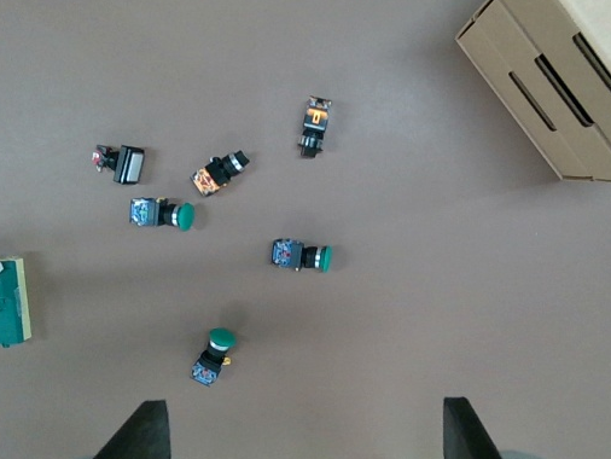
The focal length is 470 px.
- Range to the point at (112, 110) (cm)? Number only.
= 65.8
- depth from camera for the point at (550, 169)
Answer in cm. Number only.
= 61.9
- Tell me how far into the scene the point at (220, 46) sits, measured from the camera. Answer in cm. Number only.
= 63.5
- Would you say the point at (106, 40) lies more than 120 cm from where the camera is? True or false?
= false
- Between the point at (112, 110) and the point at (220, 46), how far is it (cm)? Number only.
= 17.2
